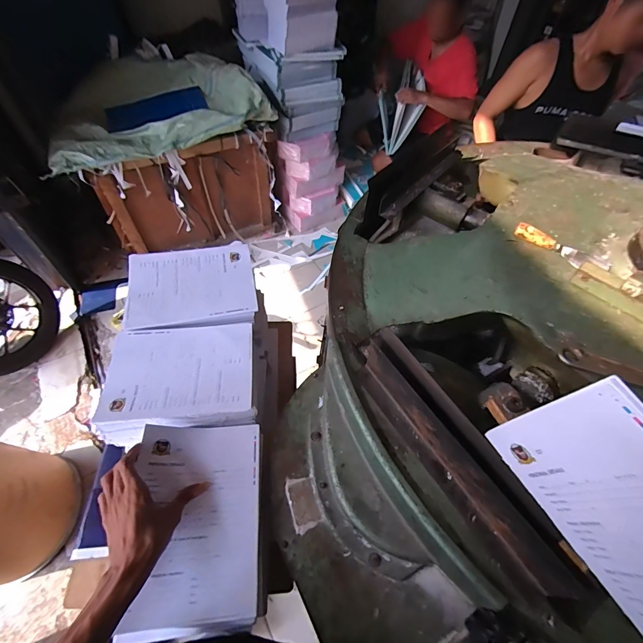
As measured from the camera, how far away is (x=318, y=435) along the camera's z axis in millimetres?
583

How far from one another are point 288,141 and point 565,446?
1867mm

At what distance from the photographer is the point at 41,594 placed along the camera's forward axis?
1184 millimetres

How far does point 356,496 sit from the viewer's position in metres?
0.514

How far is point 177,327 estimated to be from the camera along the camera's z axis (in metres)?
0.669

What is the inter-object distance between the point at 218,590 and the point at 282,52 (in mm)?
1856

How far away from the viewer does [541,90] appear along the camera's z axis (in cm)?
131.1

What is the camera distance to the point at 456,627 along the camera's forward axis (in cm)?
45.1

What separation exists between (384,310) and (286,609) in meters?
1.071

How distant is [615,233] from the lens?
0.692 meters

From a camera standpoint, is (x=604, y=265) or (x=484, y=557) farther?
(x=604, y=265)

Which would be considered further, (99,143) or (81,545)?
(99,143)

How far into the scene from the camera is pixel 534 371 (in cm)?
55.9

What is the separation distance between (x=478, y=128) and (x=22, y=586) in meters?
2.457

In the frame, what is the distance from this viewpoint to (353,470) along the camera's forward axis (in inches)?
20.88

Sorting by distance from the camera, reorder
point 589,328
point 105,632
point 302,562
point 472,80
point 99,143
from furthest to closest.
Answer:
point 472,80
point 99,143
point 589,328
point 302,562
point 105,632

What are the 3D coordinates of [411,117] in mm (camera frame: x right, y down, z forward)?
(519, -1175, 1973)

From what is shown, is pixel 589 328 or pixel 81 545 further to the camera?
pixel 81 545

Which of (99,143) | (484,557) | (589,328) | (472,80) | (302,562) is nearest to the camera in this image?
(484,557)

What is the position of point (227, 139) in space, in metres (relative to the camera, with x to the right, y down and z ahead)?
(-0.446, -0.865, 1.635)

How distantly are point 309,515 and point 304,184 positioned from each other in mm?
1851

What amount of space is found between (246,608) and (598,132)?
136.1 cm

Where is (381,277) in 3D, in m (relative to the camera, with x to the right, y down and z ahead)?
(0.120, -0.089, 0.689)
